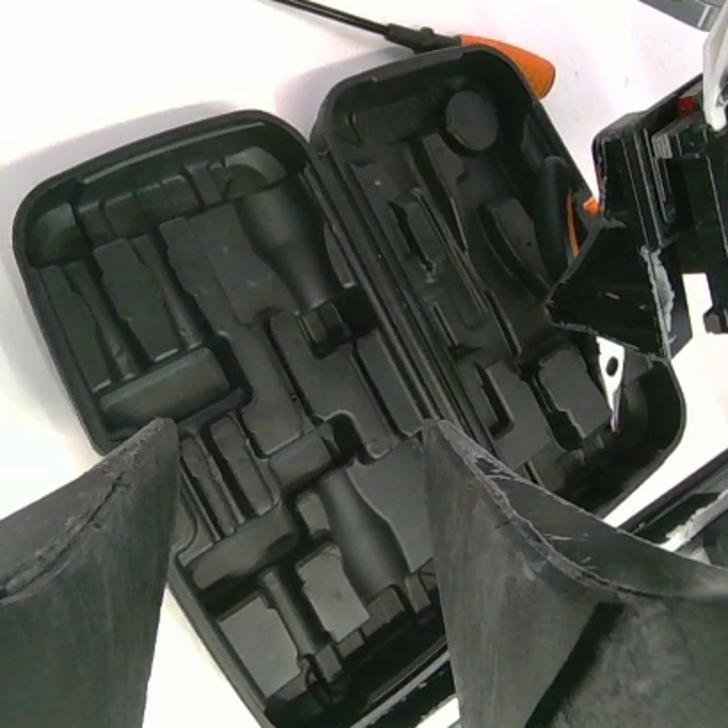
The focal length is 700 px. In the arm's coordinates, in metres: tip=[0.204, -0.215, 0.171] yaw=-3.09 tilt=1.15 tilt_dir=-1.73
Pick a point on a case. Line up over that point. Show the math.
Case: pixel (239, 280)
Going straight down, the gripper lands at: (145, 477)
Error right in the picture ≈ 0.034 m
Error up in the picture ≈ 0.086 m
Picture right, in the arm's axes = (cos(yaw), sin(yaw)) = (cos(-3.09), sin(-3.09)) = (-0.999, -0.052)
Picture up, in the arm's axes = (-sin(yaw), cos(yaw)) = (0.052, -0.999)
Move = error right × picture right + error up × picture up = 0.034 × (-0.999, -0.052) + 0.086 × (0.052, -0.999) = (-0.029, -0.088) m
New position = tip + move = (0.204, -0.215) + (-0.029, -0.088) = (0.175, -0.303) m
Distance to move = √((-0.029)² + (-0.088)²) = 0.093 m
Already lined up (within 0.02 m)? 0.093 ≥ 0.02, so no
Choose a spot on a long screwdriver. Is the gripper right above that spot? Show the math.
Long screwdriver: pixel (540, 72)
Going straight down, the gripper lands at: (145, 477)
Error right in the picture ≈ 0.218 m
Error up in the picture ≈ 0.239 m
Picture right, in the arm's axes = (cos(yaw), sin(yaw)) = (cos(-3.09), sin(-3.09)) = (-0.999, -0.052)
Picture up, in the arm's axes = (-sin(yaw), cos(yaw)) = (0.052, -0.999)
Move = error right × picture right + error up × picture up = 0.218 × (-0.999, -0.052) + 0.239 × (0.052, -0.999) = (-0.205, -0.250) m
New position = tip + move = (0.204, -0.215) + (-0.205, -0.250) = (-0.001, -0.465) m
Distance to move = √((-0.205)² + (-0.250)²) = 0.323 m
Lined up (within 0.02 m)? 0.323 ≥ 0.02, so no
